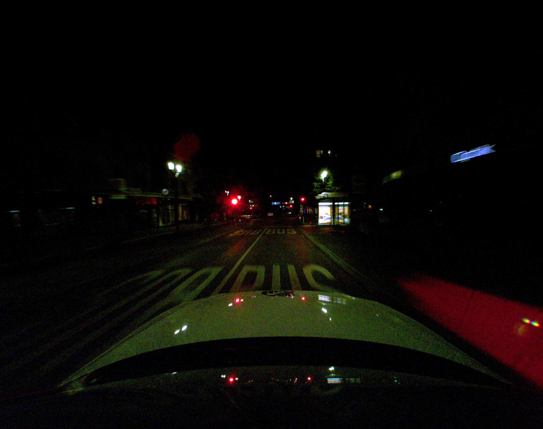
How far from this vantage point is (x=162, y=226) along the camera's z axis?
2132 cm

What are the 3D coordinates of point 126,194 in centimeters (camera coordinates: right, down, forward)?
(-677, -83, 926)

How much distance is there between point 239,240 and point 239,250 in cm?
333

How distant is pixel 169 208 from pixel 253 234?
1326 centimetres

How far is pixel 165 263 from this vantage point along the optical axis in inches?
263

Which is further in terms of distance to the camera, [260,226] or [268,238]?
[260,226]

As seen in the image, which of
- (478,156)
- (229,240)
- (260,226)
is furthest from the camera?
(260,226)

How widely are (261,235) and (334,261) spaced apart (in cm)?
798

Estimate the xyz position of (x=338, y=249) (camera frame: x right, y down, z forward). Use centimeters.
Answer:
(223, 127, 720)

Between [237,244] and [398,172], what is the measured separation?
9.37 meters

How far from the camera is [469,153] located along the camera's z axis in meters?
6.88

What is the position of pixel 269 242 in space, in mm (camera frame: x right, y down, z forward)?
(-311, 1476, 10396)

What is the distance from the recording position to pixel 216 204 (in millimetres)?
20504

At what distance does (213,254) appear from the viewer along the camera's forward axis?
7582mm

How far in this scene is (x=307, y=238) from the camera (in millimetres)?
11726

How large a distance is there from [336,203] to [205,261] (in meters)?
14.1

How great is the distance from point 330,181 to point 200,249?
14.8m

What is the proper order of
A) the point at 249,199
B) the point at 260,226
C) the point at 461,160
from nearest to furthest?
the point at 461,160 < the point at 260,226 < the point at 249,199

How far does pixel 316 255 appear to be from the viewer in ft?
23.3

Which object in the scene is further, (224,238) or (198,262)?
(224,238)

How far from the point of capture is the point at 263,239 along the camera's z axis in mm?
11384

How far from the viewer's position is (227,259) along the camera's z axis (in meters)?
6.67

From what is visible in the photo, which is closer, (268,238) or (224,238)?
(268,238)
